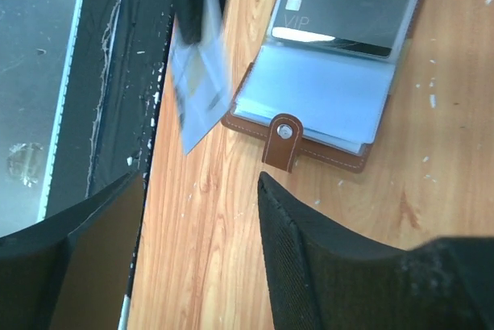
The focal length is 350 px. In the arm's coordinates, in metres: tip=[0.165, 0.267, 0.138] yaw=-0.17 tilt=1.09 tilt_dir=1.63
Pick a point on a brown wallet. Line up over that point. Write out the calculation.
Brown wallet: pixel (288, 144)
Spot straight below the gripper: (270, 187)
Offset right in the picture ≈ 0.023 m
Offset up in the picture ≈ 0.024 m
Picture right, in the arm's axes = (cos(yaw), sin(yaw)) = (cos(-0.17), sin(-0.17)) = (0.986, -0.169)
Picture up, in the arm's axes = (-sin(yaw), cos(yaw)) = (0.169, 0.986)
Move = offset right * picture right + offset up * picture up = 0.023 * (0.986, -0.169) + 0.024 * (0.169, 0.986) = (0.027, 0.020) m
Target = tip + move = (0.165, 0.267) + (0.027, 0.020) = (0.192, 0.287) m
Length of the move = sqrt(0.027^2 + 0.020^2) = 0.034 m
Lined up before moving (within 0.02 m)? 0.034 >= 0.02, so no
